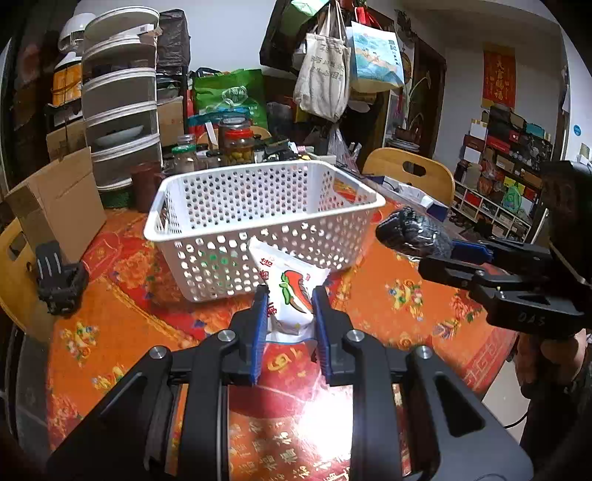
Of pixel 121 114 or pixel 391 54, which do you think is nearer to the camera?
pixel 121 114

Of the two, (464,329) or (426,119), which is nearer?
(464,329)

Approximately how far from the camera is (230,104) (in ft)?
3.196

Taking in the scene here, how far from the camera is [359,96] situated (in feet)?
2.952

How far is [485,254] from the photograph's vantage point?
14.7cm

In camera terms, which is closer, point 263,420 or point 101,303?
point 263,420

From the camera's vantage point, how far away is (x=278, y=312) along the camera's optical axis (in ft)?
0.352

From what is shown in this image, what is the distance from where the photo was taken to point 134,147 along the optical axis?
46.9 cm

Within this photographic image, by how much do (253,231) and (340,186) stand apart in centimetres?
21.5

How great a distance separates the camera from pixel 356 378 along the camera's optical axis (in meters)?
0.062

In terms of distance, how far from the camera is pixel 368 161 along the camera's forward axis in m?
0.878

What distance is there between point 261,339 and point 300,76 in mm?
1015

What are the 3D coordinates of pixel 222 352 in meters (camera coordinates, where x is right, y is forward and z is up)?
(-0.024, 0.071, -0.042)

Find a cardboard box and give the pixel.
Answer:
(55, 203)

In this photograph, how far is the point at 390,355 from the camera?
0.239 ft

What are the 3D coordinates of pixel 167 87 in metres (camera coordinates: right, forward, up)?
(-0.532, 0.727, 0.635)

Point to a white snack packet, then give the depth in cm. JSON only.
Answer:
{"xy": [293, 286], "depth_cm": 11.8}

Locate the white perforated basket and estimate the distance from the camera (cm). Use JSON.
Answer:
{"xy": [265, 199], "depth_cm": 44.4}

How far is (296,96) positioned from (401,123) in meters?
1.728

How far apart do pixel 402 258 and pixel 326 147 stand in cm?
58.1
